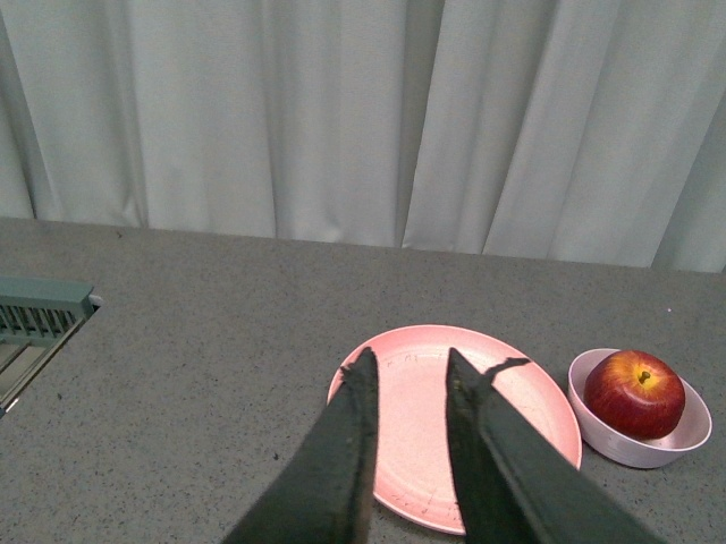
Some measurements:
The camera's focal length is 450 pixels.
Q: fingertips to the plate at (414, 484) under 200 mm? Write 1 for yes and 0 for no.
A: 0
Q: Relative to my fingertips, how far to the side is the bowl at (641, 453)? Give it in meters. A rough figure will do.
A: Right by 0.23 m
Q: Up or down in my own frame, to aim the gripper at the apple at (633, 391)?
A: Down
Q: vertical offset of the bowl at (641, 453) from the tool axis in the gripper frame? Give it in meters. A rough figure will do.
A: Down by 0.26 m
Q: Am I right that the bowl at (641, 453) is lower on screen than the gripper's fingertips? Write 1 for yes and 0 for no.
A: 1
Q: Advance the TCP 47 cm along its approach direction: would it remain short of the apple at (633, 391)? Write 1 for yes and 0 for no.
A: 0
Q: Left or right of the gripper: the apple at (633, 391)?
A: Right
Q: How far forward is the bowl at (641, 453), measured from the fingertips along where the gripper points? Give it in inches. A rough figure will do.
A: ~7 in
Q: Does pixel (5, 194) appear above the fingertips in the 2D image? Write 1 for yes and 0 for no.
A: 1
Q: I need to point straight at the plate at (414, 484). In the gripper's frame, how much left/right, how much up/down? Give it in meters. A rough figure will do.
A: Right by 0.03 m, down by 0.27 m
